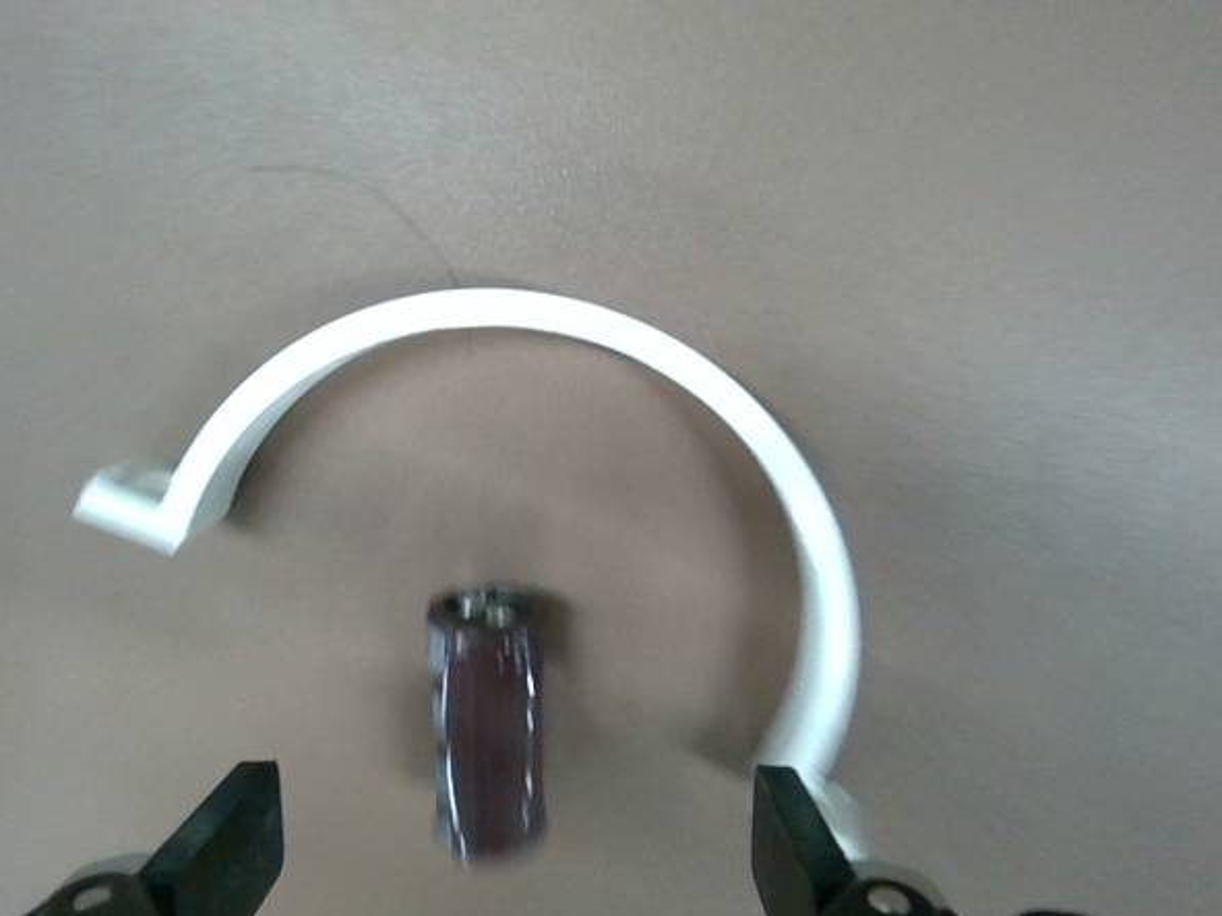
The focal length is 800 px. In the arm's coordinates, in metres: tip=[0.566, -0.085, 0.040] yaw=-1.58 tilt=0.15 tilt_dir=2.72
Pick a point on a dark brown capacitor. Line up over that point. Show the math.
Dark brown capacitor: pixel (484, 656)
Spot straight below the gripper: (529, 743)
Gap right in the image ≈ -0.009 m
Gap up in the image ≈ 0.023 m
Image right, in the arm's axes = (cos(yaw), sin(yaw)) = (cos(-1.58), sin(-1.58)) = (-0.009, -1.000)
Image up, in the arm's axes = (-sin(yaw), cos(yaw)) = (1.000, -0.009)
Move = gap right * image right + gap up * image up = -0.009 * (-0.009, -1.000) + 0.023 * (1.000, -0.009) = (0.023, 0.009) m
Target = tip + move = (0.566, -0.085) + (0.023, 0.009) = (0.589, -0.076) m
Length of the move = sqrt(0.023^2 + 0.009^2) = 0.025 m
Lined up already (within 0.02 m)? 0.025 >= 0.02, so no
